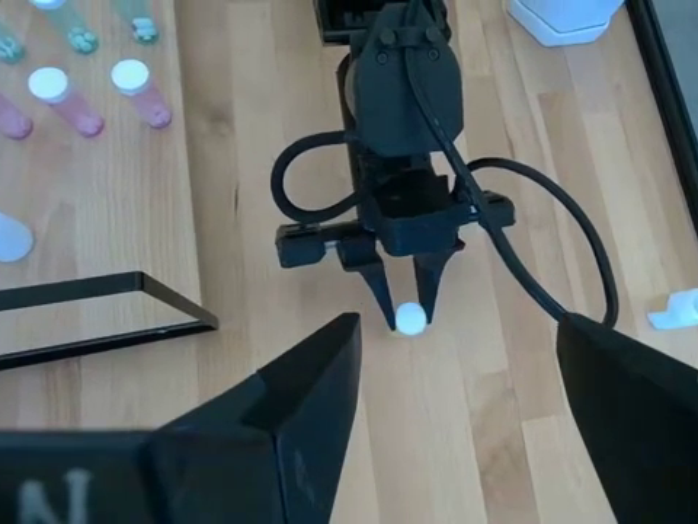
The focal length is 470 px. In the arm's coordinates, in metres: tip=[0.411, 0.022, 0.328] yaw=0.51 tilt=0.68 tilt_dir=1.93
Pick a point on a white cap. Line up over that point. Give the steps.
White cap: pixel (48, 80)
Going straight down, the gripper lands at: (373, 392)
Error right in the image ~ -0.255 m
Error up in the image ~ 0.214 m
Image right, in the arm's axes = (cos(yaw), sin(yaw)) = (cos(0.51), sin(0.51)) = (0.873, 0.488)
Image up, in the arm's axes = (-sin(yaw), cos(yaw)) = (-0.488, 0.873)
Move = error right * image right + error up * image up = -0.255 * (0.873, 0.488) + 0.214 * (-0.488, 0.873) = (-0.327, 0.062) m
New position = tip + move = (0.411, 0.022) + (-0.327, 0.062) = (0.084, 0.084) m
Length of the move = sqrt((-0.327)**2 + 0.062**2) = 0.333 m
Lined up to begin with (within 0.02 m)? 0.333 >= 0.02, so no
